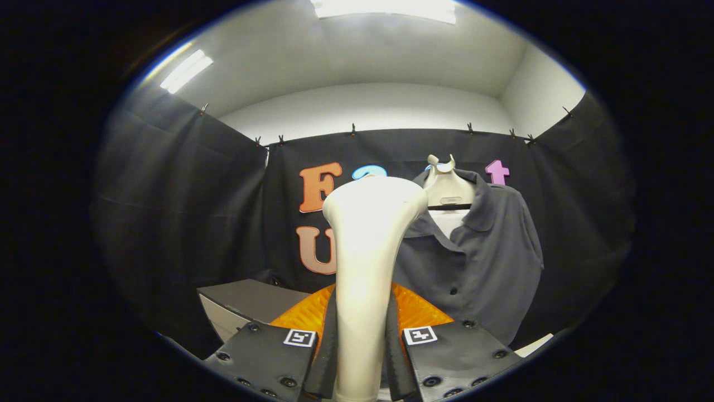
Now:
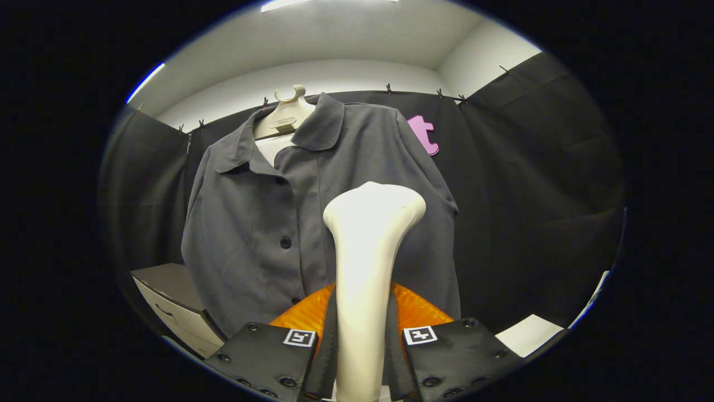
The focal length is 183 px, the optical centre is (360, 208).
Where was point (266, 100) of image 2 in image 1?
[354, 127]
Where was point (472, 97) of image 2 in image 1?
[540, 138]
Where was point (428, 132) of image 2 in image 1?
[505, 177]
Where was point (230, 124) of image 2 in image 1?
[316, 146]
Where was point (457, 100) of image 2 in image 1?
[526, 140]
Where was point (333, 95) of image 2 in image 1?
[424, 131]
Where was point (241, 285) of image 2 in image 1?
hidden
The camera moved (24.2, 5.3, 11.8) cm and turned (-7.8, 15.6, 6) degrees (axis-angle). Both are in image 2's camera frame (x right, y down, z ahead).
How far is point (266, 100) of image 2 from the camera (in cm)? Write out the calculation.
In image 1: (354, 127)
Lens distortion: too large to triangulate
Depth by eye ≈ 97.5 cm
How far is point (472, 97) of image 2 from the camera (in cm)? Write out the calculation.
In image 1: (540, 138)
Lens distortion: too large to triangulate
Depth by eye ≈ 87.4 cm
